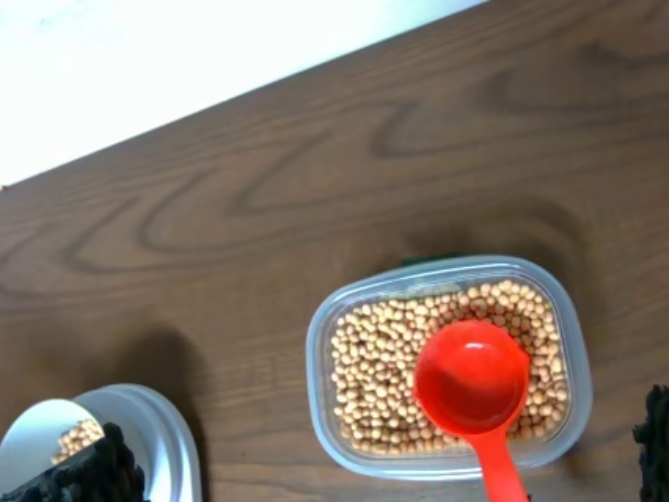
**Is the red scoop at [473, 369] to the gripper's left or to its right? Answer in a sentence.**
Relative to the gripper, the red scoop at [473, 369] is on the right.

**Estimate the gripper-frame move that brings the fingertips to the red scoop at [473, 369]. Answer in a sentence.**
The fingertips will meet the red scoop at [473, 369] after a gripper-frame move of 5.8 centimetres to the right, 10.2 centimetres down and 18.0 centimetres forward.

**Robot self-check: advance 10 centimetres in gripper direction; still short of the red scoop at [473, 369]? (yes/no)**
yes

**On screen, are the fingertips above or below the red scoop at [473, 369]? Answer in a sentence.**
In the 2D image, the fingertips are below the red scoop at [473, 369].

